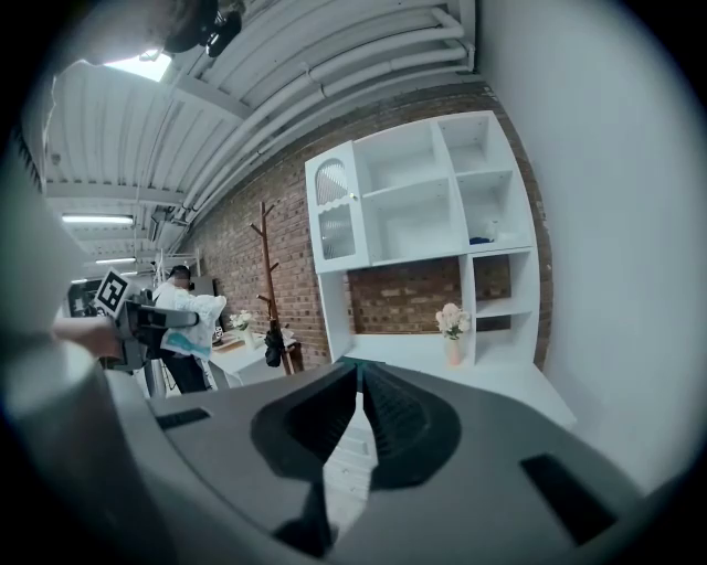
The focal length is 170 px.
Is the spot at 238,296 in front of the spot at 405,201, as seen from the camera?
no
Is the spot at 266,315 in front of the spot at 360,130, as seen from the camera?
no
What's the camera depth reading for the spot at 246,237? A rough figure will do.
159 centimeters
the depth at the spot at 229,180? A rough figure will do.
146 centimeters
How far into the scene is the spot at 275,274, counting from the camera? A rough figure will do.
144 centimeters
